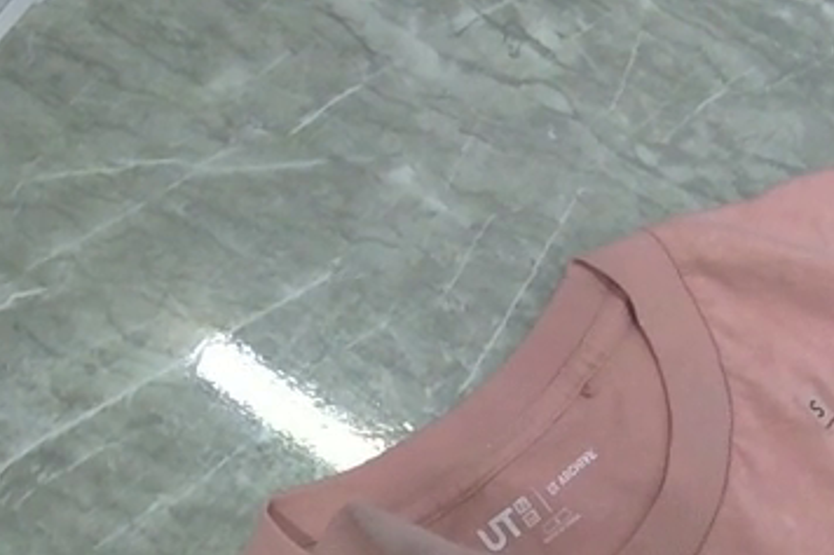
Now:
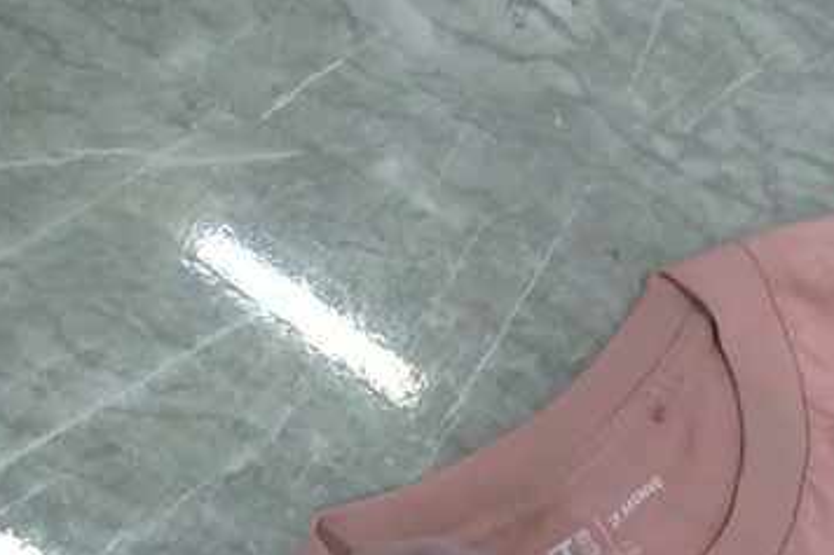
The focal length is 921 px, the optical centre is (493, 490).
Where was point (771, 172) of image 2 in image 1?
[743, 175]
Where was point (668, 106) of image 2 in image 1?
[648, 121]
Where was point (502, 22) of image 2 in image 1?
[499, 52]
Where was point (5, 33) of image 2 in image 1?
[71, 66]
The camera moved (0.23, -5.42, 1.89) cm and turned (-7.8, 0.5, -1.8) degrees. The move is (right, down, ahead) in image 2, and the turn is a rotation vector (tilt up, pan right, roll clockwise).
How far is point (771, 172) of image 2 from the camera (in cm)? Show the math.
Same point in image 1: (743, 175)
Lens distortion: small
With the camera's turn undone = (743, 175) rotated by (7.8, -0.5, 1.8) degrees = (761, 37)
Parallax in y = 37 - 172 = -135 px
Pixels from centre = 37 - 490 = -453 px
Depth = (focal length * move down - pixels from centre * move ahead) / parallax = (921 * (-5.42) - (-453) * 1.89) / (-135) = (-4991.82 - (-856.17)) / (-135) = -4135.65 / (-135) = 30.6 cm
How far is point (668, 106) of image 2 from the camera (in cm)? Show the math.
Same point in image 1: (648, 121)
Lens distortion: small
With the camera's turn undone = (648, 121) rotated by (7.8, -0.5, 1.8) degrees = (664, -28)
Parallax in y = -28 - 106 = -134 px
Pixels from centre = -28 - 490 = -518 px
Depth = (focal length * move down - pixels from centre * move ahead) / parallax = (921 * (-5.42) - (-518) * 1.89) / (-134) = (-4991.82 - (-979.02)) / (-134) = -4012.8 / (-134) = 29.9 cm
